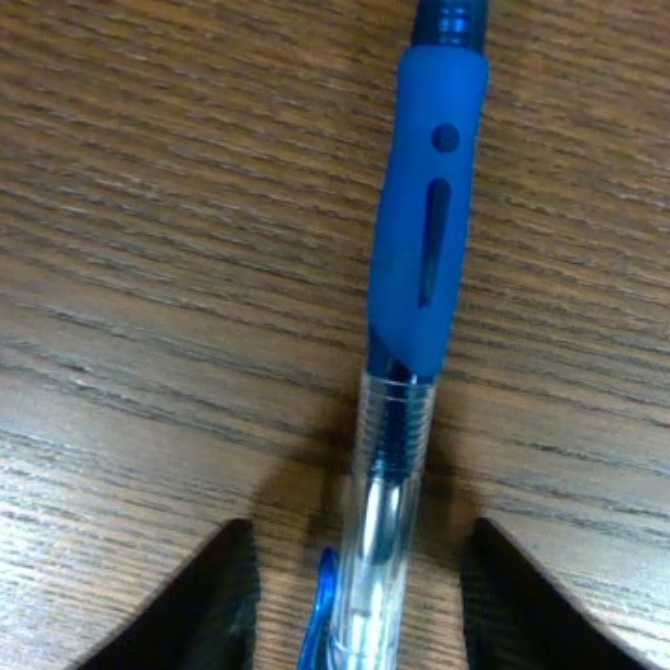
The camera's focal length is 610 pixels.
1. Is the blue pen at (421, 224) at a distance of less than 12 centimetres from the tips of the gripper fingers?
A: Yes
B: No
A
